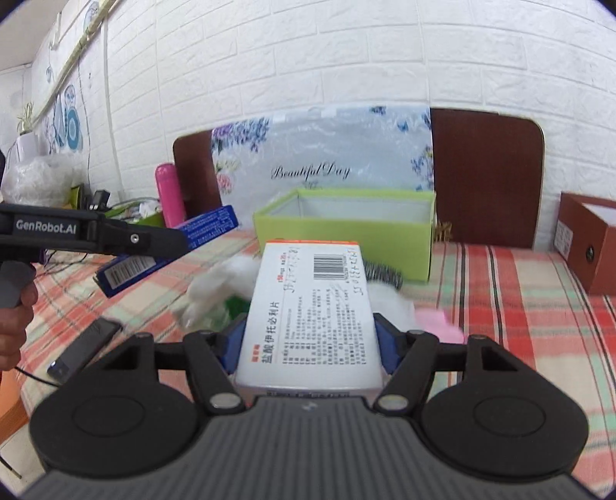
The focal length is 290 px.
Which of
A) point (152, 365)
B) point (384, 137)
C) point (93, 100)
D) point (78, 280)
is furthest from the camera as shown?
point (93, 100)

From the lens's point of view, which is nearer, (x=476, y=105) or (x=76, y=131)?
(x=476, y=105)

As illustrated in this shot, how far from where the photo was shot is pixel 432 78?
40.4 centimetres

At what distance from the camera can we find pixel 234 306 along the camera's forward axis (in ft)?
0.96

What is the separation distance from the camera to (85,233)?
0.336 ft

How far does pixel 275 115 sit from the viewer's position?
54.1cm

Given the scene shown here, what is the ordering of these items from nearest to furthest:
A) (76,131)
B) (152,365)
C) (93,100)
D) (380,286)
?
1. (152,365)
2. (380,286)
3. (93,100)
4. (76,131)

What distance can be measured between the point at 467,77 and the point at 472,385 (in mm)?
517

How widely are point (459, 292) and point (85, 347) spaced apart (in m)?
0.53

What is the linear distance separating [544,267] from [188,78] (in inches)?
34.29

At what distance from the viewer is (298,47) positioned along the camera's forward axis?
1.536ft

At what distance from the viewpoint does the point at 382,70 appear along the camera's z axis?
1.420ft

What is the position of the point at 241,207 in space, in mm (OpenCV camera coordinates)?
(-161, -103, 659)

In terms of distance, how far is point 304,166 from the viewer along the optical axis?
21.75 inches

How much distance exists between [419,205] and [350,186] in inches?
5.28

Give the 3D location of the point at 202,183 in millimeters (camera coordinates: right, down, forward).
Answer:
(-273, -171, 685)

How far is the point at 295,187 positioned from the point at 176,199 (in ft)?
1.08

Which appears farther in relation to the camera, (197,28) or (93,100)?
(93,100)

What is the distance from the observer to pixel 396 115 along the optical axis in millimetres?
440

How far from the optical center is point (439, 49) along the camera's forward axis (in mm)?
372

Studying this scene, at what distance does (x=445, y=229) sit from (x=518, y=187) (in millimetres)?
162

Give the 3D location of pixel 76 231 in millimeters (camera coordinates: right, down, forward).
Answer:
(-106, -9, 99)

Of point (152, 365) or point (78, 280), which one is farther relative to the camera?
point (78, 280)
